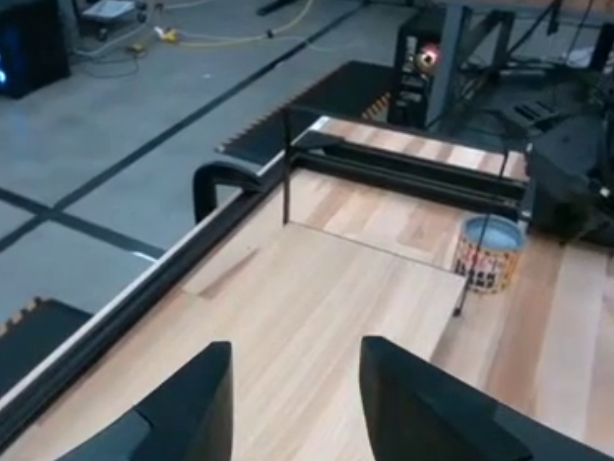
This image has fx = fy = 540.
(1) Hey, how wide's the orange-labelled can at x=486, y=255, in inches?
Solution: About 2.4 in
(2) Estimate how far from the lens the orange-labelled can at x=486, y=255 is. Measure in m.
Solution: About 0.546 m
